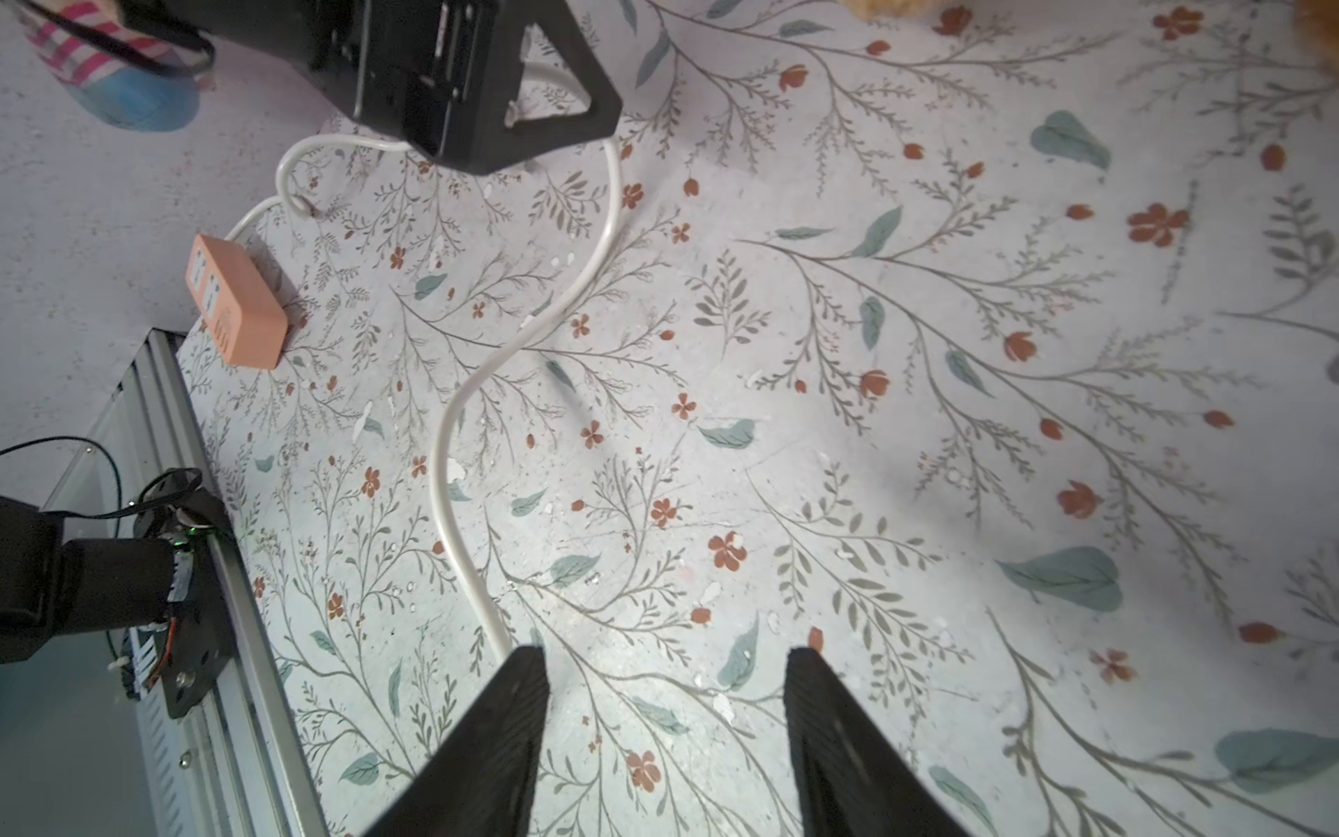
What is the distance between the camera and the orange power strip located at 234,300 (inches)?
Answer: Approximately 15.4 in.
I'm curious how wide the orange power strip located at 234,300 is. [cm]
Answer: Somewhere near 6.4 cm.
